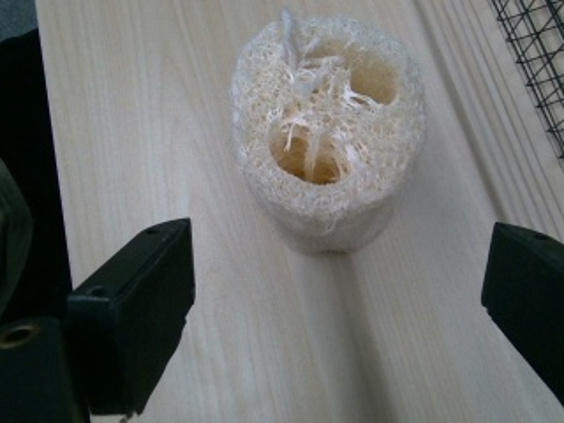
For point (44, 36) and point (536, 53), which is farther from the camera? point (44, 36)
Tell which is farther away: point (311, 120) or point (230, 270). point (230, 270)
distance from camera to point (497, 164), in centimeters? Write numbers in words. eighteen centimetres
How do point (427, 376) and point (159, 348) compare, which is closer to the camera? point (159, 348)
